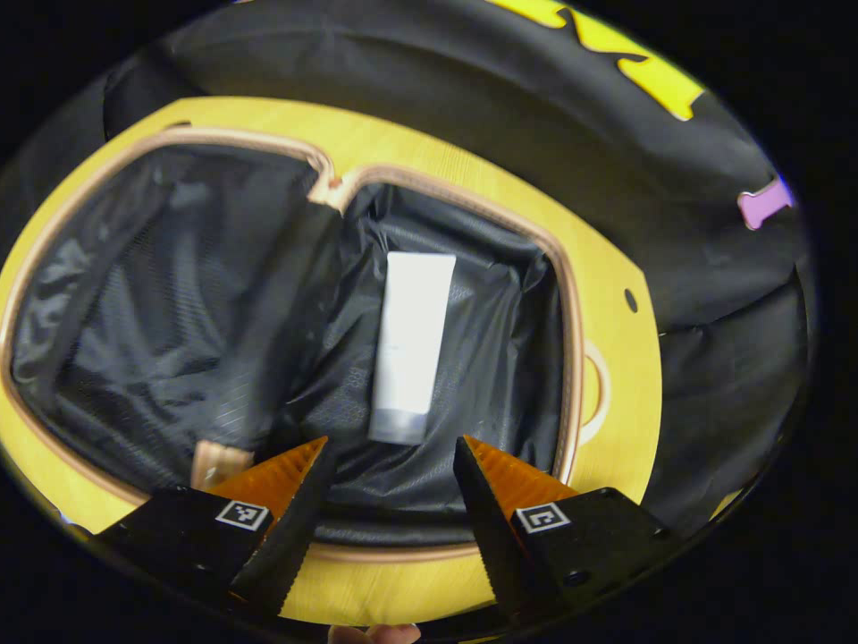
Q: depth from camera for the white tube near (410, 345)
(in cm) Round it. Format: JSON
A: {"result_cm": 21}
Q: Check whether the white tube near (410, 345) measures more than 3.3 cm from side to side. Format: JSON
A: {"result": true}
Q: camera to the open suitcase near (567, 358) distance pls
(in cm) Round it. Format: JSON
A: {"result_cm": 21}
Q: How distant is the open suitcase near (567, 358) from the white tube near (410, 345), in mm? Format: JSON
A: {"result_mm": 136}
